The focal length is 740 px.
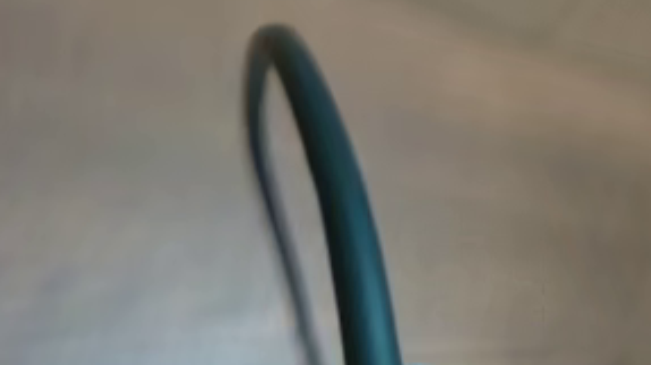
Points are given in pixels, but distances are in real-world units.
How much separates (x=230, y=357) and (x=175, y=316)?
3.3 cm

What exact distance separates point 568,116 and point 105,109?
334mm

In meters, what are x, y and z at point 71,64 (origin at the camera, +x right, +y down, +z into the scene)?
(-0.135, -0.064, 0.411)

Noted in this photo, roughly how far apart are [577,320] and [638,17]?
235mm

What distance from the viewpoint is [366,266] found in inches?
3.11

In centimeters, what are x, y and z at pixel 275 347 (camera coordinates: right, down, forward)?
(-2.4, 8.4, 38.4)

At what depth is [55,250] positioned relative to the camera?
36.6cm

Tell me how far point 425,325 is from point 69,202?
0.201m

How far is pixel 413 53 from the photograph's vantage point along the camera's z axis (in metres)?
0.515

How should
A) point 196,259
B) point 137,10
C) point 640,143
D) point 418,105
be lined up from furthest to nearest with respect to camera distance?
point 640,143, point 418,105, point 137,10, point 196,259

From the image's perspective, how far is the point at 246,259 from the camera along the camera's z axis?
1.310ft

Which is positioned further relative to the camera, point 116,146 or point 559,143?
point 559,143

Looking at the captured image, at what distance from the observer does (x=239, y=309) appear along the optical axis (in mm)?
386

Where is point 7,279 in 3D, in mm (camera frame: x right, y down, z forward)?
(-143, 44, 352)

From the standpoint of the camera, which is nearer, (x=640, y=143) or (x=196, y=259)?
(x=196, y=259)

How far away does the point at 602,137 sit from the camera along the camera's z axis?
553mm

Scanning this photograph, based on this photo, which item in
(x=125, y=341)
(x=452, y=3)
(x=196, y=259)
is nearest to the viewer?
(x=125, y=341)

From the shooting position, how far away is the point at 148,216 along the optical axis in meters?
0.391

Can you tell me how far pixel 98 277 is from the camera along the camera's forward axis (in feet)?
1.204

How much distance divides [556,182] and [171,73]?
272 millimetres

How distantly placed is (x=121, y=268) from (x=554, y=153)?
12.30 inches

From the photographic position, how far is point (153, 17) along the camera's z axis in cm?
44.5

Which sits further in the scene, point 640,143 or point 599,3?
point 640,143
